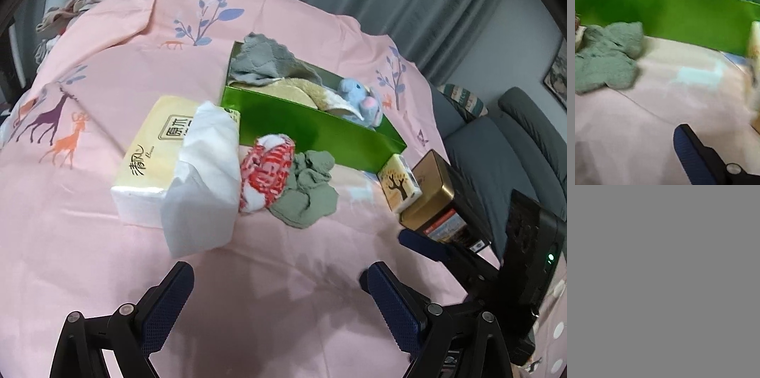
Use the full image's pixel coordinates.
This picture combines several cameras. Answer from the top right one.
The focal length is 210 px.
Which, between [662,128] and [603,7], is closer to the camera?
[662,128]

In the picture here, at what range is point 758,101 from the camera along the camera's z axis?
0.177 meters

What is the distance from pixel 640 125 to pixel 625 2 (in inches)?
5.33

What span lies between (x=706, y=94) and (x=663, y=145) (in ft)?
0.218

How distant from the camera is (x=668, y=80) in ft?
0.664

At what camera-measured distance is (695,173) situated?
91mm

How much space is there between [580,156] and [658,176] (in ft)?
0.201

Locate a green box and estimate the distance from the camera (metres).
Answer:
(655, 10), 0.211 metres

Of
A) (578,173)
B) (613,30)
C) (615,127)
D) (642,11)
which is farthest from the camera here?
(642,11)

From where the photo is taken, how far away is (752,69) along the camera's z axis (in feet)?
0.591

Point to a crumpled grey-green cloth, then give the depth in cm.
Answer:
(601, 63), 17.6 cm

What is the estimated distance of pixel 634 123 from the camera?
16.8cm

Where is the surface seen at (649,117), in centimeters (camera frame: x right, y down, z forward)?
(-1.4, 2.1, 17.4)

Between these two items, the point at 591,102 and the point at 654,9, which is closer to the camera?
the point at 591,102

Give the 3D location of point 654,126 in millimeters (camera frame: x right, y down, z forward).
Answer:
(-10, 28, 169)

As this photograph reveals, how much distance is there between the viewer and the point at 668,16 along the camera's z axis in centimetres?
21.5

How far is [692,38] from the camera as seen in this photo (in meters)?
0.232

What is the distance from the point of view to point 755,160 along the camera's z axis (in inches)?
6.23
